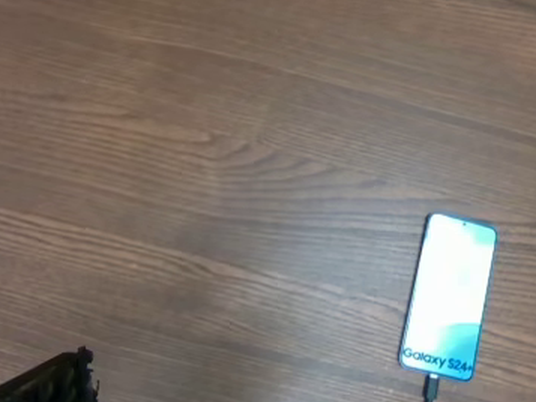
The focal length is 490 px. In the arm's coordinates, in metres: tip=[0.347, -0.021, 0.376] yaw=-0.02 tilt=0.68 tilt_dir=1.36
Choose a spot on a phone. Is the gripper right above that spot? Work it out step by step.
Phone: at (449, 318)
Spot straight below the gripper: (262, 327)
Offset right in the image: about 0.183 m
Offset up in the image: about 0.011 m
Image right, in the arm's axes = (cos(yaw), sin(yaw)) = (cos(-0.02), sin(-0.02)) = (1.000, -0.020)
Image up, in the arm's axes = (-sin(yaw), cos(yaw)) = (0.020, 1.000)
Move = offset right * image right + offset up * image up = 0.183 * (1.000, -0.020) + 0.011 * (0.020, 1.000) = (0.183, 0.007) m
Goal = tip + move = (0.347, -0.021) + (0.183, 0.007) = (0.530, -0.014) m
Length of the move = sqrt(0.183^2 + 0.007^2) = 0.183 m
Lined up (within 0.02 m)? 0.183 >= 0.02, so no
